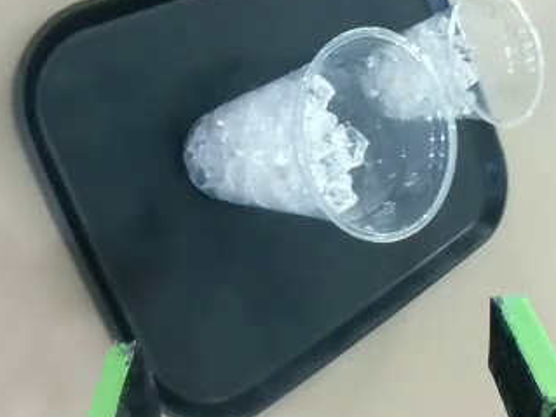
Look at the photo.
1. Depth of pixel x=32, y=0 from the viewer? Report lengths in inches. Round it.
The camera is 13 in from pixel x=32, y=0.
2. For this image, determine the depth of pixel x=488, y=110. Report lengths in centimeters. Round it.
Roughly 39 cm.
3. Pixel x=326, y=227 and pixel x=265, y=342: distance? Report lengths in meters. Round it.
Close to 0.09 m.
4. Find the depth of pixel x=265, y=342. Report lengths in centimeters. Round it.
Roughly 41 cm.
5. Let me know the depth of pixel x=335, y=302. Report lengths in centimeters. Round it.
That's 43 cm.
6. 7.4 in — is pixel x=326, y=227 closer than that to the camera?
No
